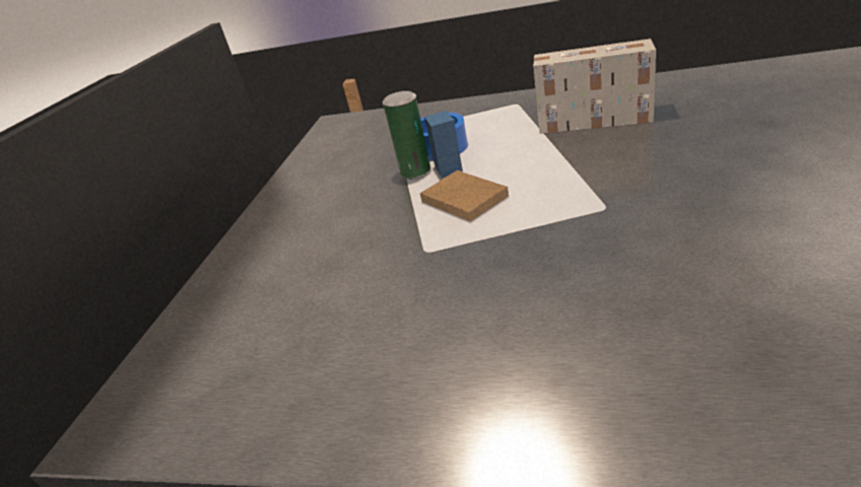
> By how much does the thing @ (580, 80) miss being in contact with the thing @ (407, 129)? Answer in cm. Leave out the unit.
20.3
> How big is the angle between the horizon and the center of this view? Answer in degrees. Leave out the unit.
33
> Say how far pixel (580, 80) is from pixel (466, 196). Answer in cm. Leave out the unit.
29.4
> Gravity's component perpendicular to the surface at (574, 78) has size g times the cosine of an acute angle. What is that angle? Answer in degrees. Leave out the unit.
90
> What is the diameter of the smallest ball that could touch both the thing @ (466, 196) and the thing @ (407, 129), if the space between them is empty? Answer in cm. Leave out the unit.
5.8
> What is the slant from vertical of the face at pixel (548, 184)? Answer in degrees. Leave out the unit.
90
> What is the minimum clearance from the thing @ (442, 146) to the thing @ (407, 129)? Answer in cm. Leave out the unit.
0.7
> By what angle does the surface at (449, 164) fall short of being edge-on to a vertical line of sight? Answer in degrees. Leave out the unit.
0
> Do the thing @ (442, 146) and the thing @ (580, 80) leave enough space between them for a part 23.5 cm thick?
nope
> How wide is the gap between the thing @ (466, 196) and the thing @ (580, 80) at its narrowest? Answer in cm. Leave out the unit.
18.9
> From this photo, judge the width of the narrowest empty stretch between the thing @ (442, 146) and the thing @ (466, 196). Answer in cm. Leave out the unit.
2.2
